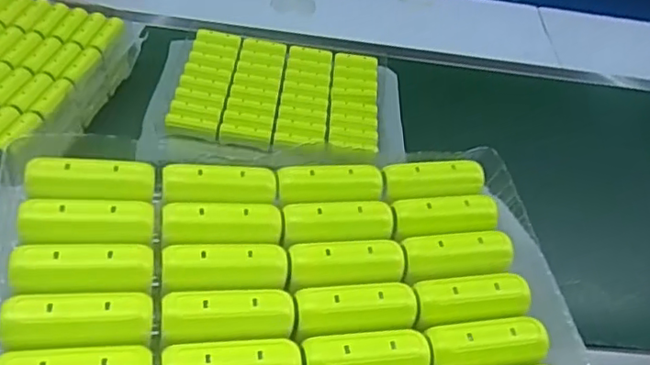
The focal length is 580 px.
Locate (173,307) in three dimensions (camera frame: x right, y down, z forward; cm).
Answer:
(-8.6, 7.1, 33.2)

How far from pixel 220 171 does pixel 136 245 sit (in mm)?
78

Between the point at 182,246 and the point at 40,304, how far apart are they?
83mm

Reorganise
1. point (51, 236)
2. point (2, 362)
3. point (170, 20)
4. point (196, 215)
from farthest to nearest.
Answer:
point (170, 20)
point (196, 215)
point (51, 236)
point (2, 362)

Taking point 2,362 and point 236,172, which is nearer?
point 2,362

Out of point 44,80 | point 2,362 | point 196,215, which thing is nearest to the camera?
point 2,362

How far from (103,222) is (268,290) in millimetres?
108

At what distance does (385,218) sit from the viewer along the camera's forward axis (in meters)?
0.41

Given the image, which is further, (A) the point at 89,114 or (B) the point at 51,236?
(A) the point at 89,114

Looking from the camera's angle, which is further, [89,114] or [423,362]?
[89,114]

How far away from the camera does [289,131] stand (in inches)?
35.06

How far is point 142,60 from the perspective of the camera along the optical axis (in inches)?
41.49

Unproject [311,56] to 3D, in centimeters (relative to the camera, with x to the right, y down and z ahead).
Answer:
(-2.4, -22.4, 103.0)

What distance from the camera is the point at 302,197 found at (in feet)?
1.34

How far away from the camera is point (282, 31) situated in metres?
1.39

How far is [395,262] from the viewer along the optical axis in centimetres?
39.0

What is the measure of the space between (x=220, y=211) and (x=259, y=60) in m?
0.67

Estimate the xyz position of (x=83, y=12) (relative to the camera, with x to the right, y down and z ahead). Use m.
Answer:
(-0.398, -0.280, 0.957)

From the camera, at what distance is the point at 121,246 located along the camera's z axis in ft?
1.13

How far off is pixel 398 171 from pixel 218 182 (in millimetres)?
135

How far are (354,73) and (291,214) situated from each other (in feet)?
2.17

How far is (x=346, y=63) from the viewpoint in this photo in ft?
3.38

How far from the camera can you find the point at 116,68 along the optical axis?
37.83 inches
